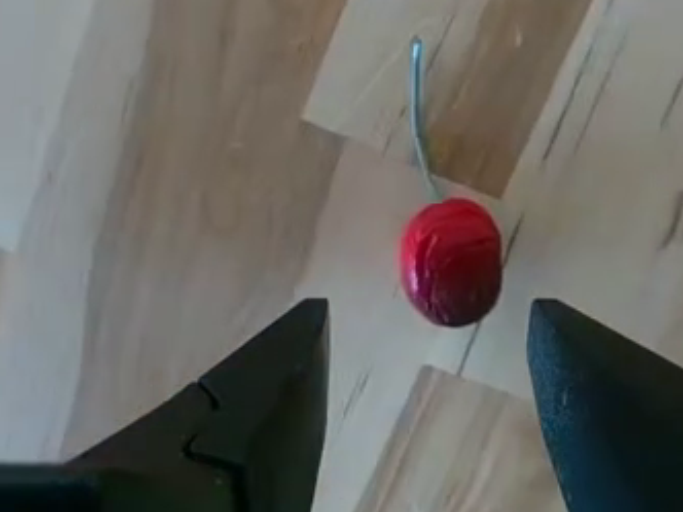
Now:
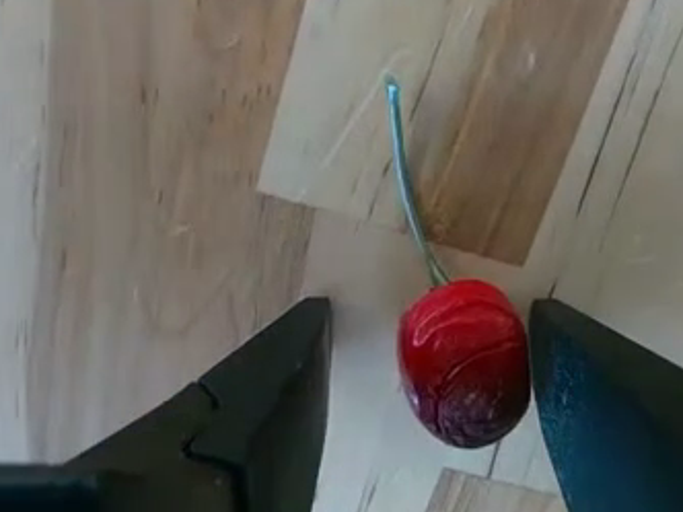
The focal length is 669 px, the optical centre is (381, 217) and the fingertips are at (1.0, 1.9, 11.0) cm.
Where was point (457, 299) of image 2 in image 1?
[450, 209]
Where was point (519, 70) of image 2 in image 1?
[508, 46]
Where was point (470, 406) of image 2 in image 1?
[455, 289]
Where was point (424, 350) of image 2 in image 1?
[423, 244]
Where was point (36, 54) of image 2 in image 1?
out of view
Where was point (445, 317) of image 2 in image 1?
[440, 221]
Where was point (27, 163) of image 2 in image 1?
[123, 84]
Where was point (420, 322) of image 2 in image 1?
[421, 224]
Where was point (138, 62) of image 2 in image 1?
[223, 10]
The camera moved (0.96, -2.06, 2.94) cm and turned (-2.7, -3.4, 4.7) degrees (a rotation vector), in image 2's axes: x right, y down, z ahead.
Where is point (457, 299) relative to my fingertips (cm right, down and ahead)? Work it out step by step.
Match in image 1: (450, 209)
Lens distortion: small
With the camera's turn undone = (450, 209) rotated by (2.7, 3.4, -4.7) degrees = (488, 170)
Shift in y = 170 - 299 = -129 px
Pixels from centre = 170 - 217 = -47 px
Depth = (focal length * move down - pixels from centre * move ahead) / shift = (669 * (-2.06) - (-47) * 2.94) / (-129) = (-1378.14 - (-138.18)) / (-129) = -1239.96 / (-129) = 9.6 cm
Right of the camera = (x - centre x) * depth / focal length = (457 - 381) * 9.6 / 669 = 1.1 cm
Down from the camera = (y - centre y) * depth / focal length = (299 - 217) * 9.6 / 669 = 1.2 cm
Offset = (right, down, depth) - fingertips = (1.1, 1.2, 9.6) - (1.0, 1.9, 11.0) = (0.1, -0.7, -1.4) cm
Between the fingers? maybe
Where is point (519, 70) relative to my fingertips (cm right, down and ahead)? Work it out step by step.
Match in image 1: (508, 46)
Lens distortion: small
With the camera's turn undone = (508, 46) rotated by (2.7, 3.4, -4.7) degrees = (535, -2)
Shift in y = -2 - 70 = -72 px
Pixels from centre = -2 - 217 = -219 px
Depth = (focal length * move down - pixels from centre * move ahead) / shift = (669 * (-2.06) - (-219) * 2.94) / (-72) = (-1378.14 - (-643.86)) / (-72) = -734.28 / (-72) = 10.2 cm
Right of the camera = (x - centre x) * depth / focal length = (519 - 381) * 10.2 / 669 = 2.1 cm
Down from the camera = (y - centre y) * depth / focal length = (70 - 217) * 10.2 / 669 = -2.2 cm
Offset = (right, down, depth) - fingertips = (2.1, -2.2, 10.2) - (1.0, 1.9, 11.0) = (1.1, -4.1, -0.8) cm
Between the fingers? no
